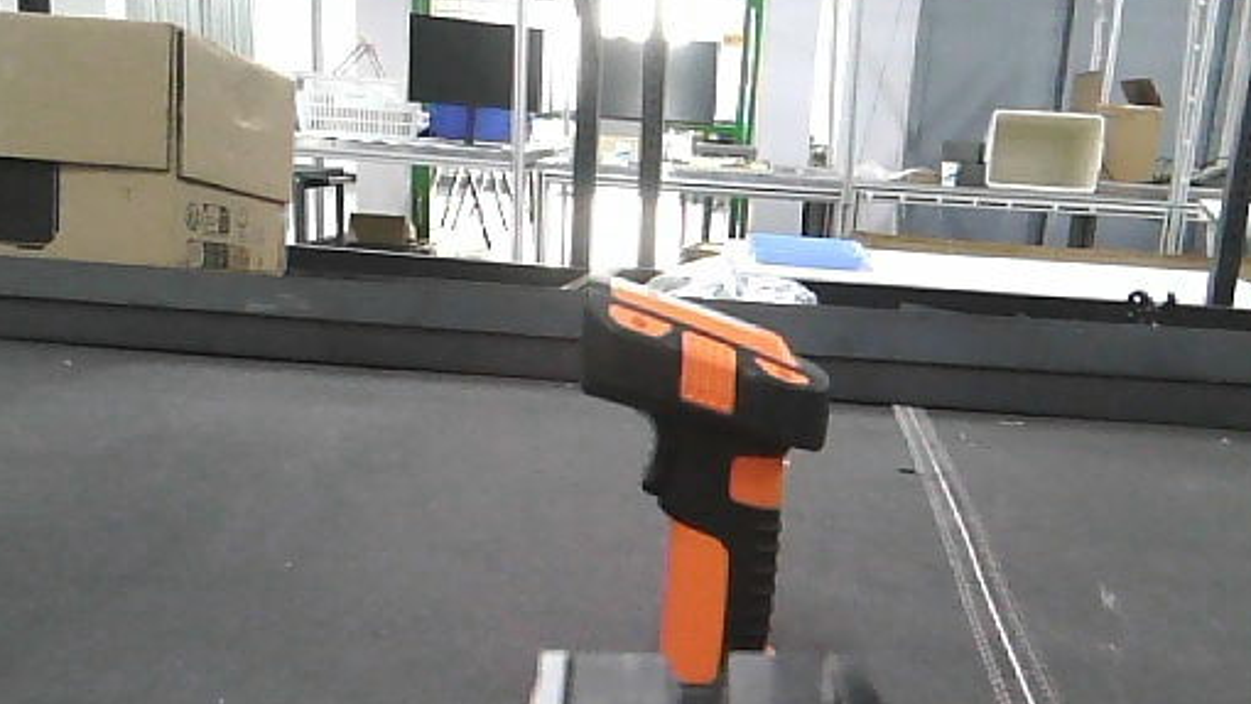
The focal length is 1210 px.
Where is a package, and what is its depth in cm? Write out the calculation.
Location: (72, 136)
Edges: (91, 259), (106, 21)
Size in pixels = √((106 − 91)² + (259 − 21)²) = 238 px
Real size ≈ 20.8 cm
Distance = focal length × real size / size in pixels = 1210 × 20.8 / 238 = 105.7 cm
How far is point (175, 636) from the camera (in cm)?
54.2
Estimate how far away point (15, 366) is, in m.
0.997
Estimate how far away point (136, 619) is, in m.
0.559
